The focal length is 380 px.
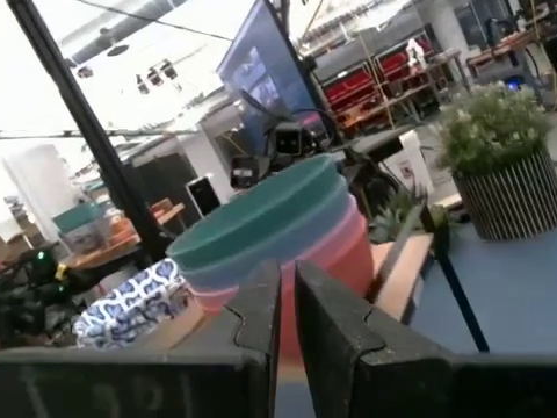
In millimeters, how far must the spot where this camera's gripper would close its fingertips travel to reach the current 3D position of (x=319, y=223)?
160

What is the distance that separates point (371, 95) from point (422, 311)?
4.219 m

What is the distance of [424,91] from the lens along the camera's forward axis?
14.463ft

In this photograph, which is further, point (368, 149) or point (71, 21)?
point (71, 21)

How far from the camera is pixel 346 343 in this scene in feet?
0.221

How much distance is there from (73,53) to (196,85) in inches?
55.75

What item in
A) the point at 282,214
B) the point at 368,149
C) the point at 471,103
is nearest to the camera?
the point at 282,214

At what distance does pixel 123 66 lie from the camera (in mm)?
4380

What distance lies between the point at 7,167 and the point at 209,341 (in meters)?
4.871

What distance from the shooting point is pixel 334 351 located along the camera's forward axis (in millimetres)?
74

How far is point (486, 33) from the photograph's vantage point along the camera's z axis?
4.325m

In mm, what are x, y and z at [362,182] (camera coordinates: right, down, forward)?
(216, -68, 996)

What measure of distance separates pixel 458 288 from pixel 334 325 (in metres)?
0.398

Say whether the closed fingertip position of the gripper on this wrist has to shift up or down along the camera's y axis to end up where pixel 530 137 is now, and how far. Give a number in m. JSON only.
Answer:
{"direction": "up", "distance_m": 0.126}

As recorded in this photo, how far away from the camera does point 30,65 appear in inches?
161.52

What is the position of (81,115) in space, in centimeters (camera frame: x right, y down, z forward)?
(-40.6, -19.3, 74.8)

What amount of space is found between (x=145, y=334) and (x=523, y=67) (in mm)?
5147

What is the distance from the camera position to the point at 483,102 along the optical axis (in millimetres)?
614

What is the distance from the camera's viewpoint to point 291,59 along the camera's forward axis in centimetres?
127.4

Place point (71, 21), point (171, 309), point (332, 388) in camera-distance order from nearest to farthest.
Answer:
point (332, 388), point (171, 309), point (71, 21)

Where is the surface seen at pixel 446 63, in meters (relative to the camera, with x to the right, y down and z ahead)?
(1.893, -1.653, 4.391)

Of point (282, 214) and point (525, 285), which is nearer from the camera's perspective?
point (282, 214)

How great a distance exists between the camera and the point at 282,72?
1337 mm

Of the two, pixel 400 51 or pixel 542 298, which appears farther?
pixel 400 51

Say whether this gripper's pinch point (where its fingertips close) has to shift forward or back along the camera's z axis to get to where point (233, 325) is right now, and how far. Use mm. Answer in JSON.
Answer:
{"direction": "back", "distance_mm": 44}

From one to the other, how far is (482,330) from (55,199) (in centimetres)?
461.5

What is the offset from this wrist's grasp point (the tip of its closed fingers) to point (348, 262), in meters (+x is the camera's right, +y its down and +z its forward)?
(0.048, 0.020, 0.169)
